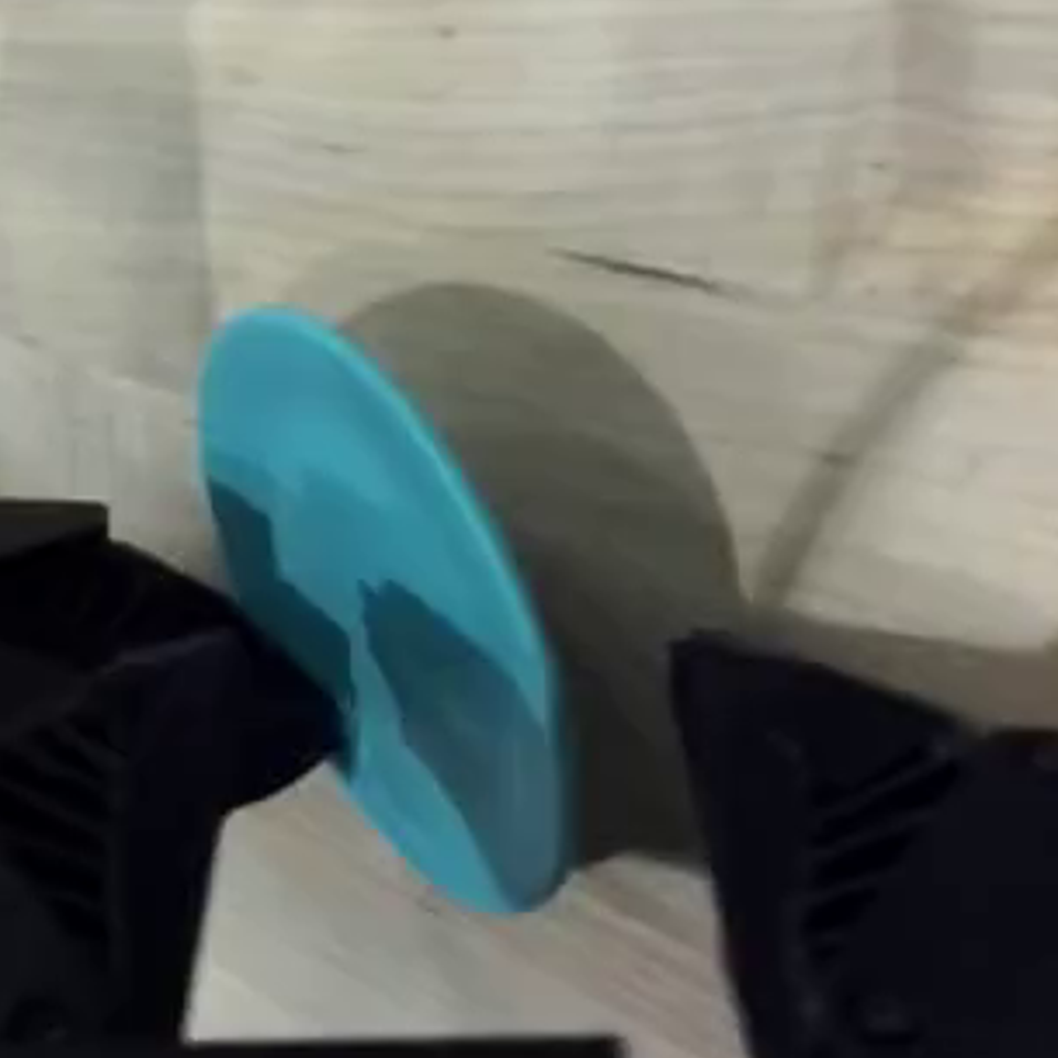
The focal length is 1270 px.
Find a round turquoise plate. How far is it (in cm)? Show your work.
Pixel: (369, 556)
Edges: (229, 327), (557, 887)
Size in pixels = sqrt((557 - 229)^2 + (887 - 327)^2) = 649 px
Real size ≈ 11.3 cm
Distance = focal length * real size / size in pixels = 1270 * 11.3 / 649 = 22.1 cm
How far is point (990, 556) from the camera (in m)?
0.19
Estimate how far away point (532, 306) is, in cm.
22.6
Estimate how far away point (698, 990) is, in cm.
23.1
